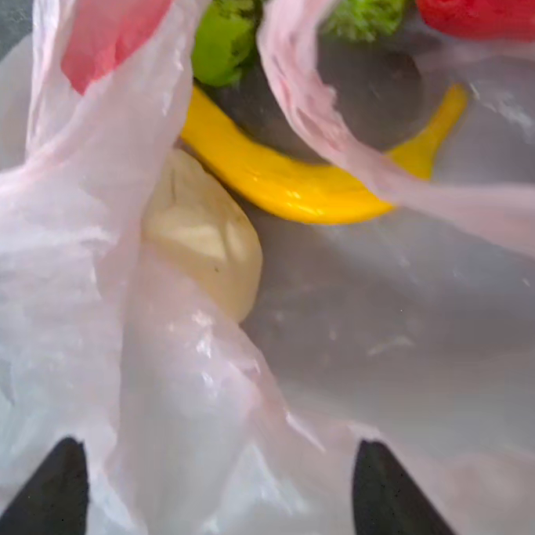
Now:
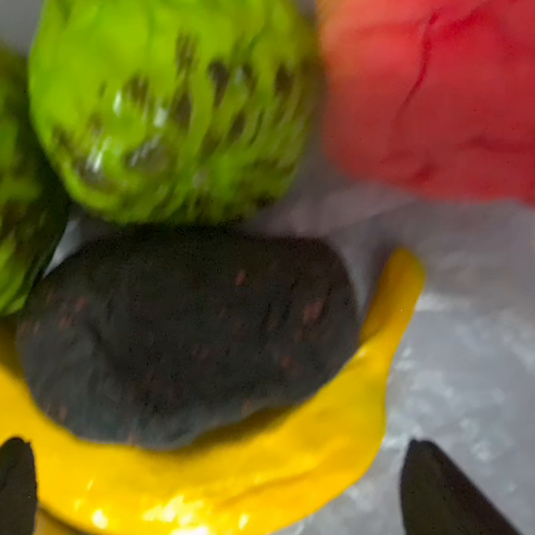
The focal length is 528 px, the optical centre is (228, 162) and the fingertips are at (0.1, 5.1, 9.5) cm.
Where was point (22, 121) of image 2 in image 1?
out of view
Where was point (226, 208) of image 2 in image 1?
[358, 31]
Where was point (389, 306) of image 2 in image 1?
[445, 108]
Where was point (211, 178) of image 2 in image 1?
[351, 7]
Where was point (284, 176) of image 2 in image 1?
[394, 19]
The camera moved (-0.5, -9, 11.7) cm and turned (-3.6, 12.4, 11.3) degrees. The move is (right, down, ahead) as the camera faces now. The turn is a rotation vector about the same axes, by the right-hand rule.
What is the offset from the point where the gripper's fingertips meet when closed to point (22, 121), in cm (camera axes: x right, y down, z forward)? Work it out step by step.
Match in image 1: out of view, so can't triangulate
Depth ≈ 12.2 cm
Right of the camera = (x − centre x) × depth ÷ focal length = (22 − 228) × 12.2 ÷ 528 = -4.8 cm
Down from the camera = (y − centre y) × depth ÷ focal length = (121 − 162) × 12.2 ÷ 528 = -0.9 cm
Offset = (right, down, depth) − fingertips = (-4.8, -0.9, 12.2) − (0.1, 5.1, 9.5) = (-4.9, -6.0, 2.7) cm
Between the fingers? no
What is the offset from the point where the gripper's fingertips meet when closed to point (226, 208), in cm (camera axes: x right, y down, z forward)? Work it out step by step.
Match in image 1: (358, 31)
Lens distortion: small
Corrected for the turn = (358, 31) rotated by (3.6, -12.4, -11.3) degrees = (212, -13)
Disparity in y = -13 − 208 = -221 px
Pixels from centre = -13 − 162 = -175 px
Depth = (focal length × move down − pixels from centre × move ahead) ÷ disparity = (528 × (-9) − (-175) × 11.7) ÷ (-221) = (-4752 − (-2047.5)) ÷ (-221) = -2704.5 ÷ (-221) = 12.2 cm
Right of the camera = (x − centre x) × depth ÷ focal length = (226 − 228) × 12.2 ÷ 528 = 0.0 cm
Down from the camera = (y − centre y) × depth ÷ focal length = (208 − 162) × 12.2 ÷ 528 = 1.1 cm
Offset = (right, down, depth) − fingertips = (0.0, 1.1, 12.2) − (0.1, 5.1, 9.5) = (-0.1, -4.0, 2.7) cm
Between the fingers? no
